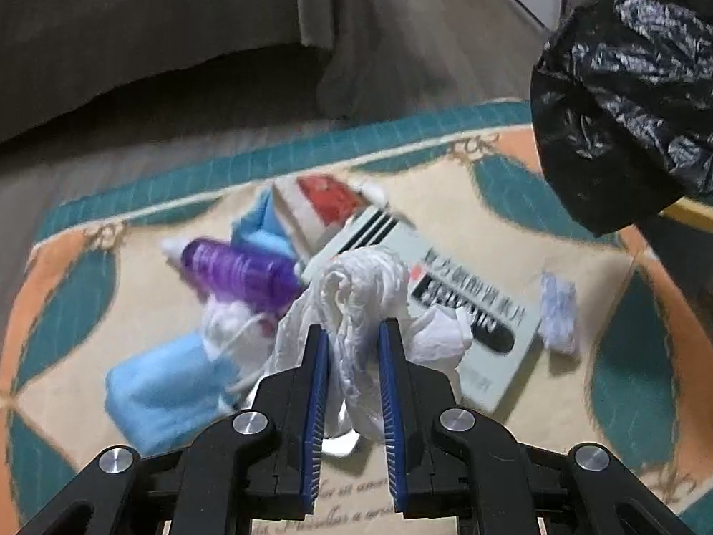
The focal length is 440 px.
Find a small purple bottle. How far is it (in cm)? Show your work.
Position in the image: (257, 277)
Edge pixels: (224, 299), (238, 246)
Apparent size = sqrt((238 - 224)^2 + (299 - 246)^2) = 55 px
Real size: about 3.5 cm
Distance = focal length * real size / apparent size = 440 * 3.5 / 55 = 28.0 cm
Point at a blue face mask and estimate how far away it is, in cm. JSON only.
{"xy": [162, 394], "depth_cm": 21.1}
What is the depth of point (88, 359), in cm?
26.7
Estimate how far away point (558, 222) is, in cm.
30.3
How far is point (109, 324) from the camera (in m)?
0.288
